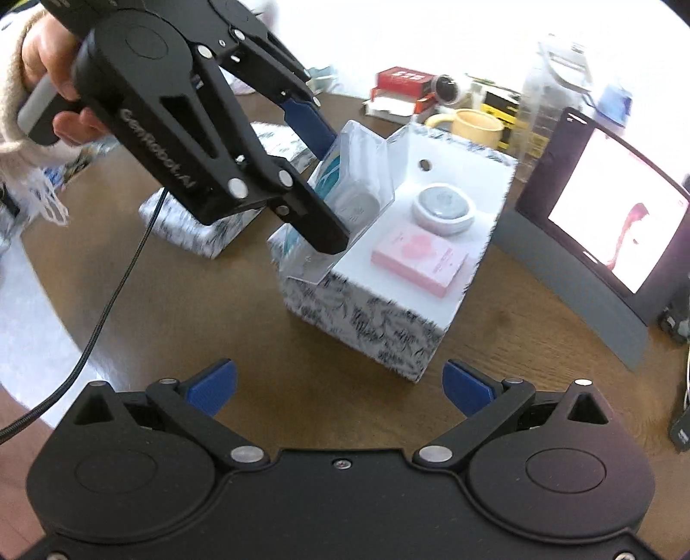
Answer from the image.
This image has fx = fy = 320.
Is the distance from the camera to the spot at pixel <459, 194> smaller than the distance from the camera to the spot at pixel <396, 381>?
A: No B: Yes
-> A
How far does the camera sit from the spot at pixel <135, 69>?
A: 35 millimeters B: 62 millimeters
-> B
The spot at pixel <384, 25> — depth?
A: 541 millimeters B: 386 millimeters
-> A
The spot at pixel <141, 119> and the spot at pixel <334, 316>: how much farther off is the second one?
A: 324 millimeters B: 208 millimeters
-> B
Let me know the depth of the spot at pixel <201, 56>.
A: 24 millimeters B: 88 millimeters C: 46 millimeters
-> B
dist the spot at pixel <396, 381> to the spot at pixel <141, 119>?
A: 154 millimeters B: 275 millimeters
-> B
